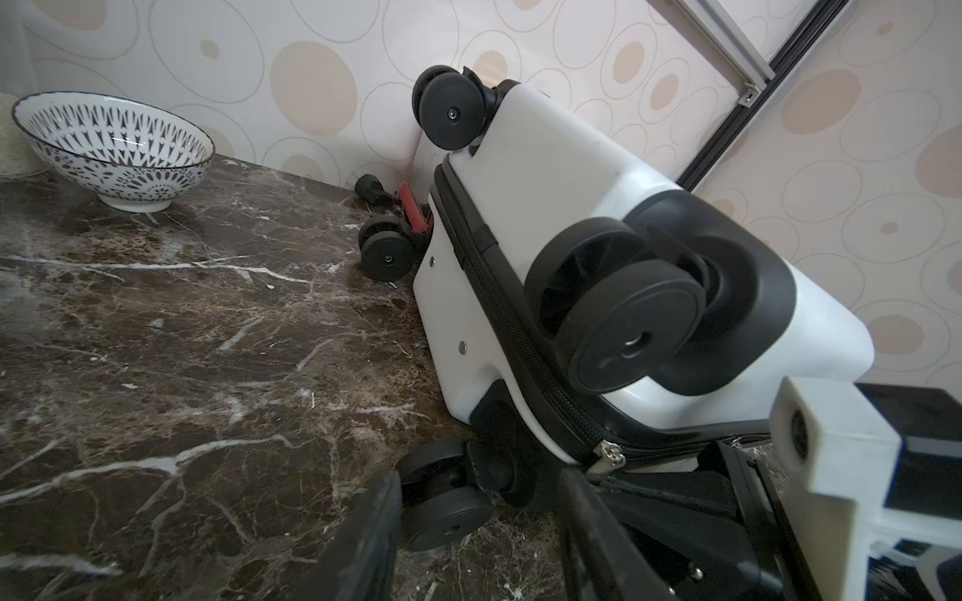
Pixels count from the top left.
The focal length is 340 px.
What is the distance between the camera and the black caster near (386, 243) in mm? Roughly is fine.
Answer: 340
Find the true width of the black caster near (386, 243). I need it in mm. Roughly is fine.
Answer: 53
